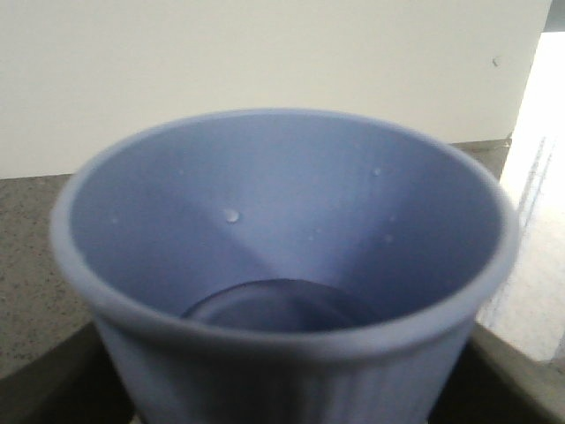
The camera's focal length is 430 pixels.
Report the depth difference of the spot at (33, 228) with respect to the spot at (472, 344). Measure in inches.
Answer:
How much farther the spot at (33, 228) is than the spot at (472, 344) from the camera: 6.9 inches.
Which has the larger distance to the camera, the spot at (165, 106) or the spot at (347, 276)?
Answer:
Checking the spot at (165, 106) against the spot at (347, 276), the farther from the camera turns out to be the spot at (165, 106).
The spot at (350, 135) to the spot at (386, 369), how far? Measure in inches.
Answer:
The straight-line distance between the spot at (350, 135) and the spot at (386, 369) is 2.6 inches.
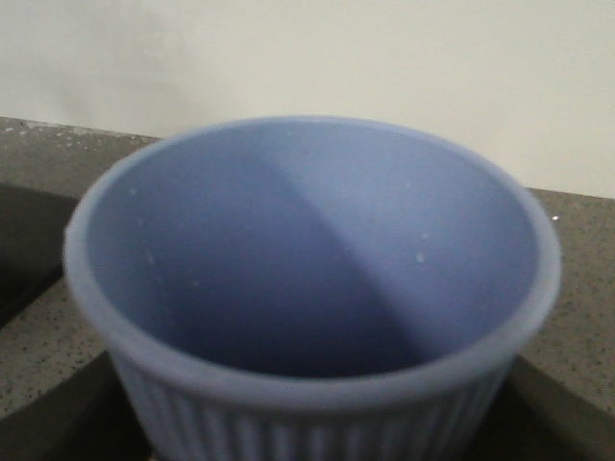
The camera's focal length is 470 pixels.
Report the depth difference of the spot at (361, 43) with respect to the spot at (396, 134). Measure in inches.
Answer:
How much farther the spot at (361, 43) is than the spot at (396, 134) from the camera: 7.5 inches.
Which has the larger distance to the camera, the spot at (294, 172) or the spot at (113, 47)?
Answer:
Checking the spot at (294, 172) against the spot at (113, 47), the farther from the camera turns out to be the spot at (113, 47).
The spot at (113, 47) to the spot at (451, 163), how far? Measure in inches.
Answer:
The straight-line distance between the spot at (113, 47) and the spot at (451, 163) is 13.4 inches.
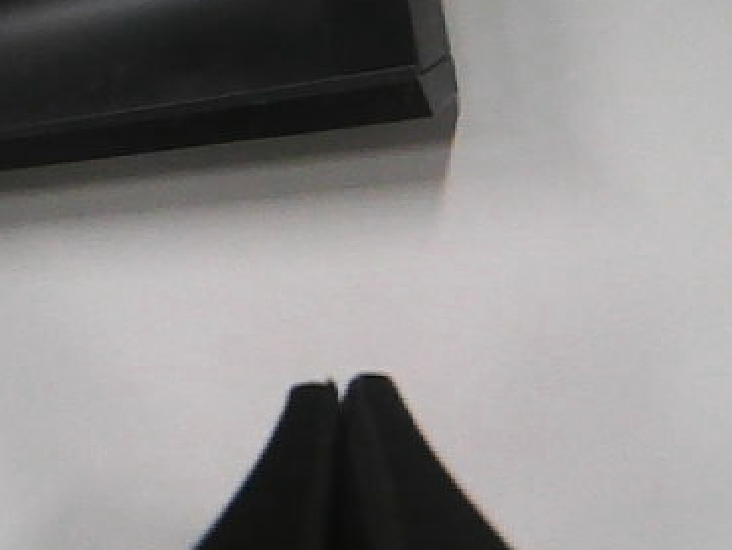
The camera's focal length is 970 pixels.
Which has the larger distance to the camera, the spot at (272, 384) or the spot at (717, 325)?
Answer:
Checking the spot at (272, 384) against the spot at (717, 325), the farther from the camera turns out to be the spot at (272, 384).
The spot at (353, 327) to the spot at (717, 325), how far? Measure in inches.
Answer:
The straight-line distance between the spot at (353, 327) and the spot at (717, 325) is 7.3 inches.
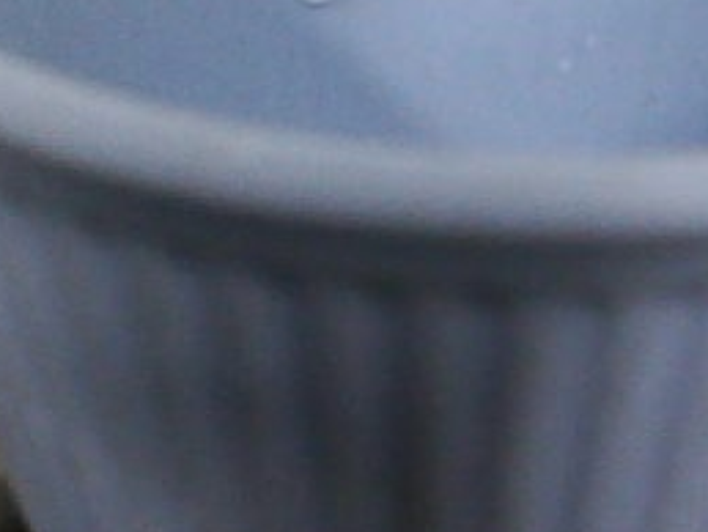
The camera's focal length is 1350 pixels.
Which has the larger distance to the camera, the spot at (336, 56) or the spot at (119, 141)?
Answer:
Checking the spot at (336, 56) against the spot at (119, 141), the farther from the camera turns out to be the spot at (336, 56).
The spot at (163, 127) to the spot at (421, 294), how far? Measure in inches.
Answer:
The straight-line distance between the spot at (163, 127) and the spot at (421, 294) is 0.4 inches.
